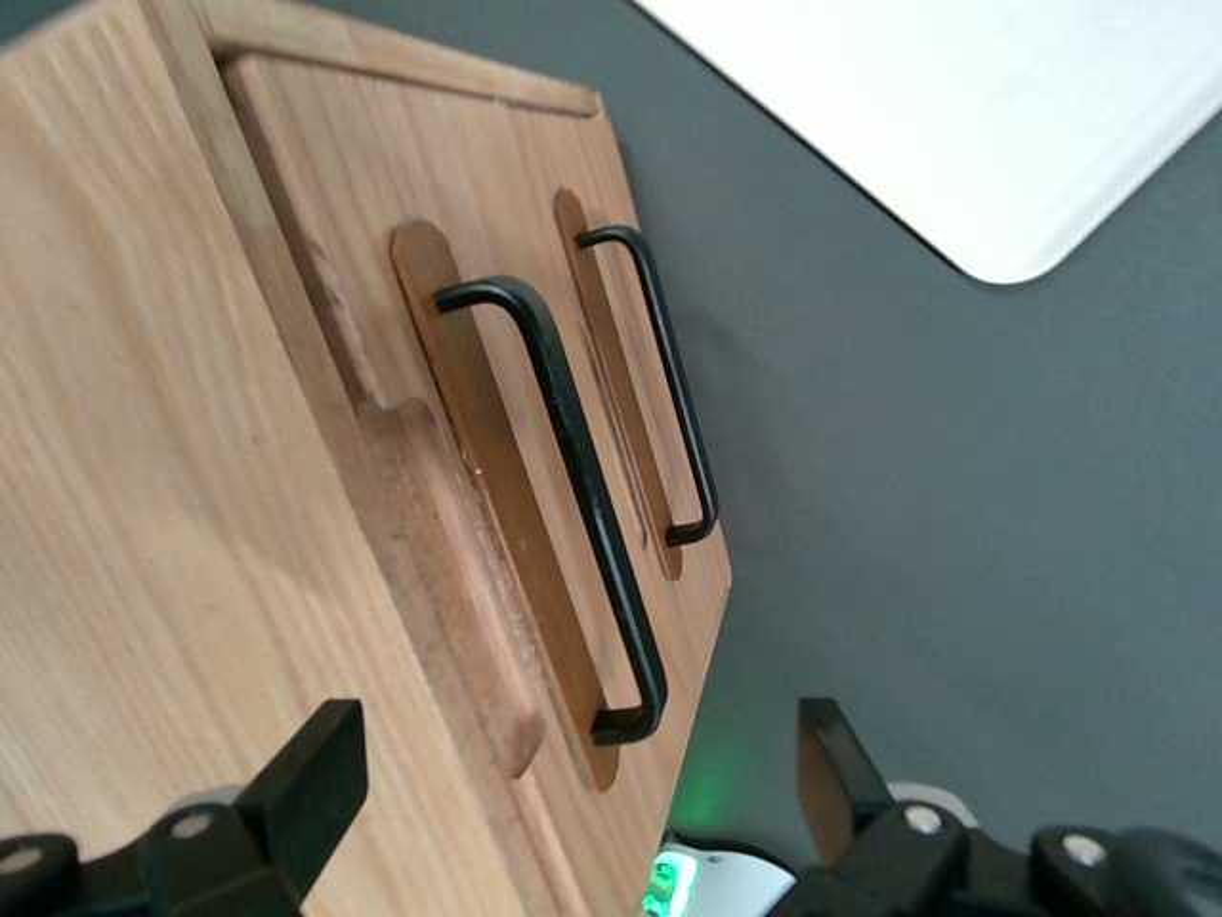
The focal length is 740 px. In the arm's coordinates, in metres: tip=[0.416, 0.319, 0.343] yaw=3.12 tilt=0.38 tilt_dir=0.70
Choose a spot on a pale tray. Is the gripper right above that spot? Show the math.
Pale tray: pixel (953, 96)
Going straight down, the gripper lands at: (768, 341)
Offset right in the image ≈ 0.093 m
Offset up in the image ≈ 0.140 m
Image right, in the arm's axes = (cos(yaw), sin(yaw)) = (cos(3.12), sin(3.12)) = (-1.000, 0.022)
Image up, in the arm's axes = (-sin(yaw), cos(yaw)) = (-0.022, -1.000)
Move = offset right · image right + offset up · image up = 0.093 · (-1.000, 0.022) + 0.140 · (-0.022, -1.000) = (-0.096, -0.138) m
Goal = tip + move = (0.416, 0.319) + (-0.096, -0.138) = (0.320, 0.181) m
Distance to move = √((-0.096)² + (-0.138)²) = 0.168 m
Lined up (within 0.02 m)? 0.168 ≥ 0.02, so no
